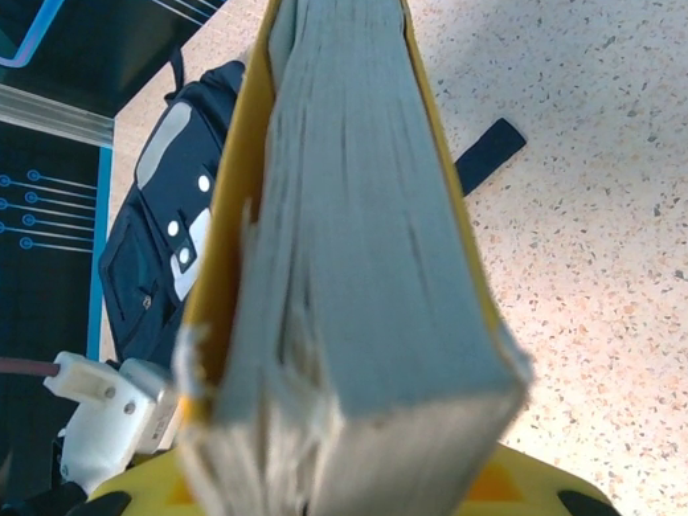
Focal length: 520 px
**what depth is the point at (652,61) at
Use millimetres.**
257 millimetres

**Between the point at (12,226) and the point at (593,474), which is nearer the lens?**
the point at (593,474)

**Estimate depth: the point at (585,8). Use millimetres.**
285 millimetres

